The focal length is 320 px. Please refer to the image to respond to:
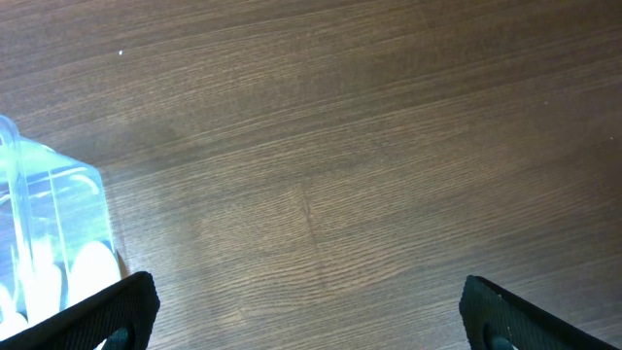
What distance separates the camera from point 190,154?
0.29 meters

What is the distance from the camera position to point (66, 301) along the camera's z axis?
261mm

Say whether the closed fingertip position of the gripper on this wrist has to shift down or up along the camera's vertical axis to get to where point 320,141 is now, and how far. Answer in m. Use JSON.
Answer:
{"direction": "up", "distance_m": 0.065}

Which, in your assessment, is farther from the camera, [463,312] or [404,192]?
[404,192]

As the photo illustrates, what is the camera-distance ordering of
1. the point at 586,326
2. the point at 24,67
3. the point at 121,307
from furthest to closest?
1. the point at 24,67
2. the point at 586,326
3. the point at 121,307

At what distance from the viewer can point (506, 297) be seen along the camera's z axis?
2.97 inches

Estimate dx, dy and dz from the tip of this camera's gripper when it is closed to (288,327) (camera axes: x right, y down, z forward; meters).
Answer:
(-0.016, 0.092, 0.165)

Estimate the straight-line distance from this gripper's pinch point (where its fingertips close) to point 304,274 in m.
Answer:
0.18

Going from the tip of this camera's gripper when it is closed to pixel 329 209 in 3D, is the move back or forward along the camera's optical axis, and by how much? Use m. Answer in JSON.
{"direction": "forward", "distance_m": 0.184}

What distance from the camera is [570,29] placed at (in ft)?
1.02

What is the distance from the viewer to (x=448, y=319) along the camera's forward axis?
0.855ft

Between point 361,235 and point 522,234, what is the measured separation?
142mm

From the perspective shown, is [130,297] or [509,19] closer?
[130,297]

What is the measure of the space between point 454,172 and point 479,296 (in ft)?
0.72

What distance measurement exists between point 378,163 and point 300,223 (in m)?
0.09

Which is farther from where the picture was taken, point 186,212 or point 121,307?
point 186,212

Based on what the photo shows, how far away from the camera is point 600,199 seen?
28.0 cm

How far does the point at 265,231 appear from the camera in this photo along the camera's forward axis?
27.5 cm

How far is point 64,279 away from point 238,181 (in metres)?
0.17

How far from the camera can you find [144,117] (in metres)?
0.29

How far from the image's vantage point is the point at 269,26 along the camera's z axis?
313mm

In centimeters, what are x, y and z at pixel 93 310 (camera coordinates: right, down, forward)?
(-4.7, 3.0, 6.9)

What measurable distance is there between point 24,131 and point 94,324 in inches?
12.64

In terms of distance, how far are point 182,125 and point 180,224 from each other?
0.297 ft

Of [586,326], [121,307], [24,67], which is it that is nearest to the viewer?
[121,307]

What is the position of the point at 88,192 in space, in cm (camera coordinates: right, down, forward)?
(-19.6, 1.7, 27.9)

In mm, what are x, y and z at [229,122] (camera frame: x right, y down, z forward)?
(-73, -48, 294)
